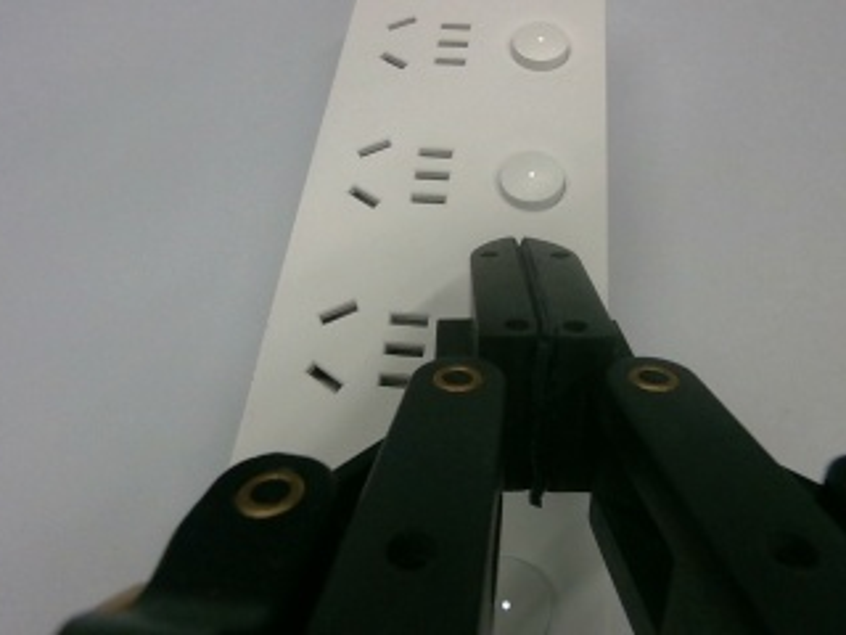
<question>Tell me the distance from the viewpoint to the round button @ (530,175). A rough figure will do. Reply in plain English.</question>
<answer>Approximately 5 in.</answer>
